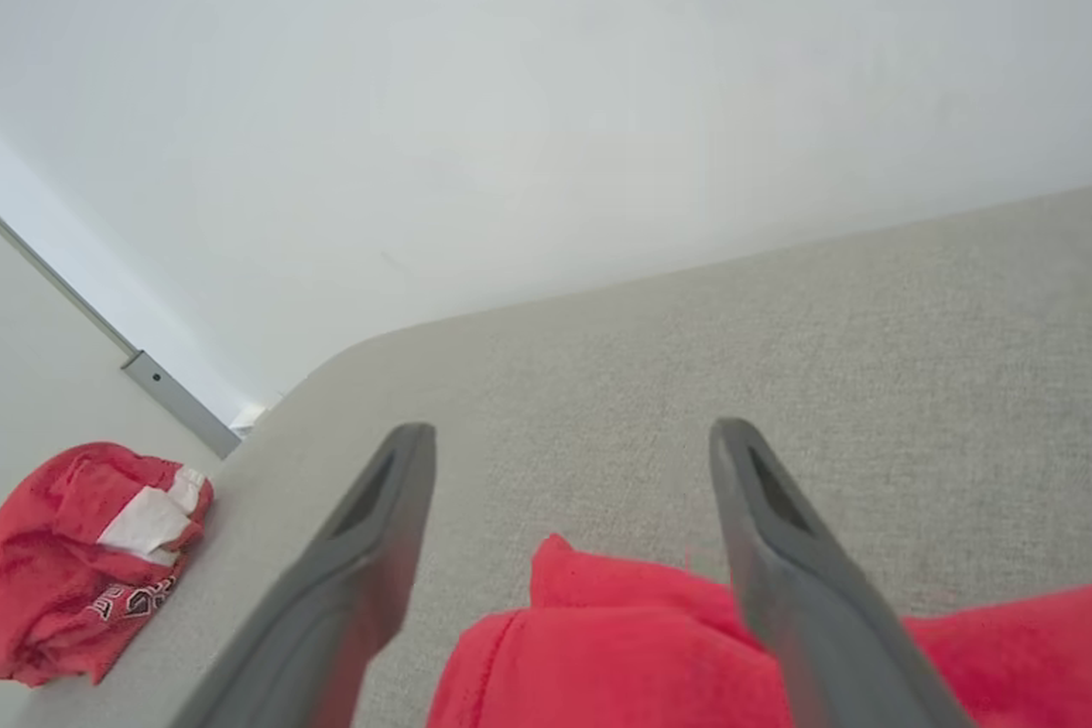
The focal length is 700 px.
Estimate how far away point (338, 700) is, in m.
0.073
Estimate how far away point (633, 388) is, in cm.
35.9
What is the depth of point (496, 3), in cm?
52.5
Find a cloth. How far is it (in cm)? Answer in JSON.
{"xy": [95, 529], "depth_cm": 43.9}
